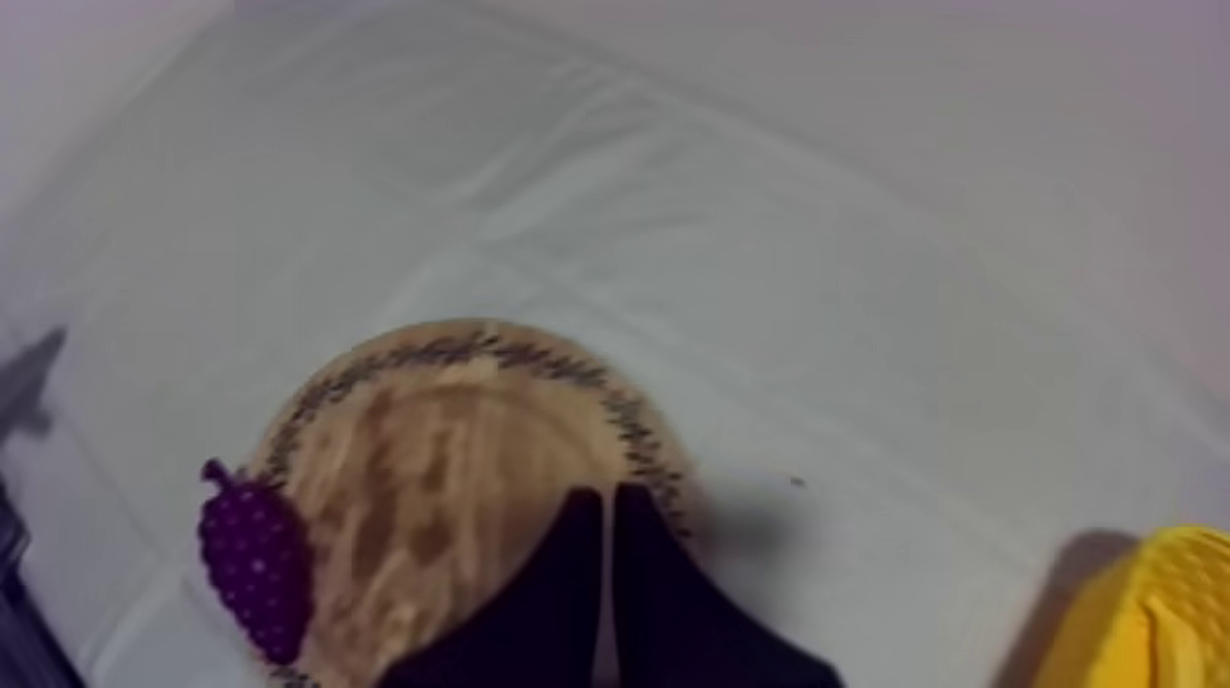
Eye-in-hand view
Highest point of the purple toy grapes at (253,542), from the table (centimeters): 5.5
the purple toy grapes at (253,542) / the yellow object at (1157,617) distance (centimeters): 57.8
